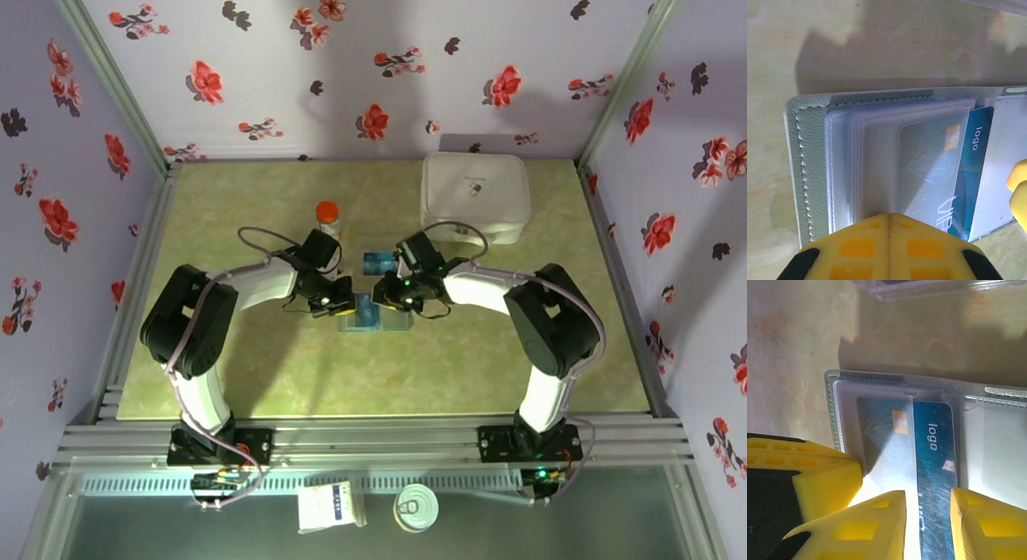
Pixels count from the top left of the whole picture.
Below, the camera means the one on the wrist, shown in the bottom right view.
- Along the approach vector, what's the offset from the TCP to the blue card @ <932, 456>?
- Roughly 2 cm ahead of the tips.
